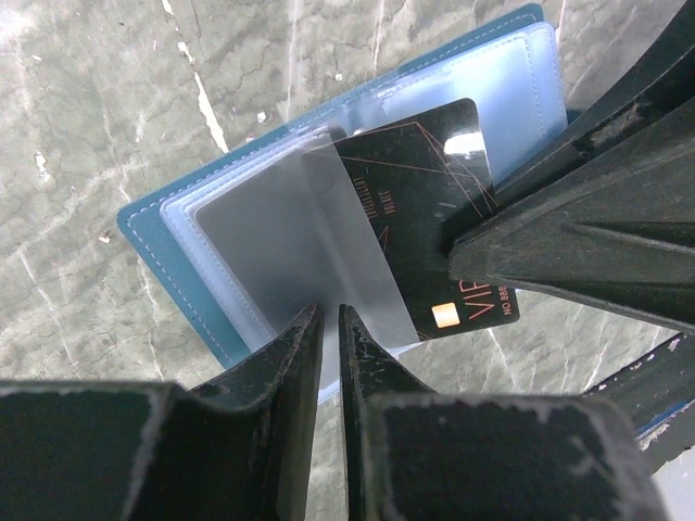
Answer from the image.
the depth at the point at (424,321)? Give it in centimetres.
16.2 centimeters

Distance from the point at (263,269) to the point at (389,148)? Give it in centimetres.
5.6 centimeters

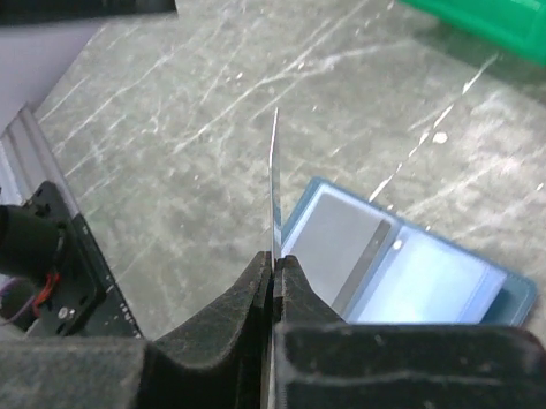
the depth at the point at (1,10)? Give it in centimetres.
17.7 centimeters

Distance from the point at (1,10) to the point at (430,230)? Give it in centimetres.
23.3 centimeters

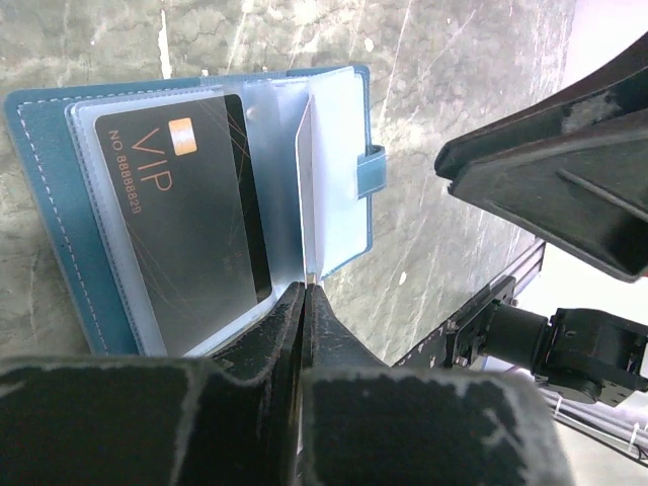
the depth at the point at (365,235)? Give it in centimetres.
23.4 centimeters

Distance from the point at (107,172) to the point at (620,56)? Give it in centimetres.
19.1 centimeters

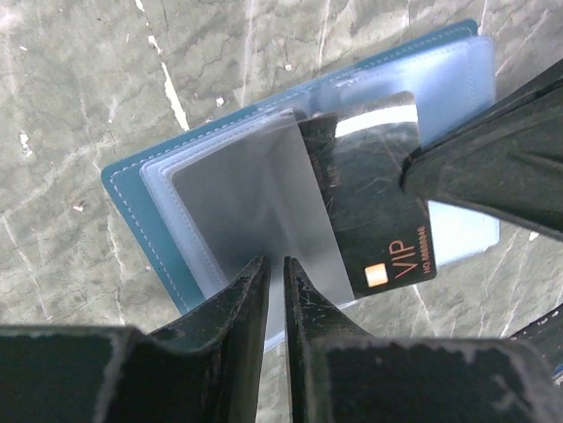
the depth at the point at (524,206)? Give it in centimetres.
12.2 centimeters

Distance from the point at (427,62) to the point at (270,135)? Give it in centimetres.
6.9 centimeters

